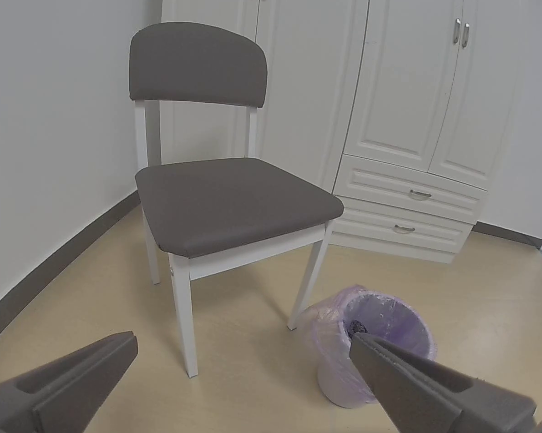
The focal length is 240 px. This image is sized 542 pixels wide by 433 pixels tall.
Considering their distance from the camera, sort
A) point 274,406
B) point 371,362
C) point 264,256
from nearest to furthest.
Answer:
point 371,362
point 264,256
point 274,406

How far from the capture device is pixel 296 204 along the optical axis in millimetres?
454

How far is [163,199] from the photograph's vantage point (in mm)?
392

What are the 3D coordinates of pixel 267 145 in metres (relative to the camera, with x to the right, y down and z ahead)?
(-0.012, -0.293, 0.959)

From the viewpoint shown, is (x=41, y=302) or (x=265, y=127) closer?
(x=41, y=302)

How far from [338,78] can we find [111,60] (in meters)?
0.94

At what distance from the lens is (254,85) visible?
635 mm

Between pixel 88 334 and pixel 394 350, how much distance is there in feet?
2.58

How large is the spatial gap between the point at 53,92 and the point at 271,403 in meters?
1.15

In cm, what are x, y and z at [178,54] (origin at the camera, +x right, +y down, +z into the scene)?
(-21.2, -39.6, 47.5)

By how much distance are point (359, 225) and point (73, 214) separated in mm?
1252

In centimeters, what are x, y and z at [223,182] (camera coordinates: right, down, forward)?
(-10.2, -7.5, 50.3)

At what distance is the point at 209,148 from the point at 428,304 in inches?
44.96

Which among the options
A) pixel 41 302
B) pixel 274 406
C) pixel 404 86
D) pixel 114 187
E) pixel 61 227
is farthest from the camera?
pixel 114 187

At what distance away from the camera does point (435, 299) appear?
0.90 metres

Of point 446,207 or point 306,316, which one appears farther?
point 446,207

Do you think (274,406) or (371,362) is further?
(274,406)

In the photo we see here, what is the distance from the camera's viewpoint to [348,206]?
3.474 feet

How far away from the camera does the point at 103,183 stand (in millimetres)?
901

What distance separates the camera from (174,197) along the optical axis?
405mm

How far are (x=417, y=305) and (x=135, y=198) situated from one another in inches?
57.90

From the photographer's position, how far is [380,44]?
0.73 m

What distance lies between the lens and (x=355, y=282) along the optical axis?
946 millimetres
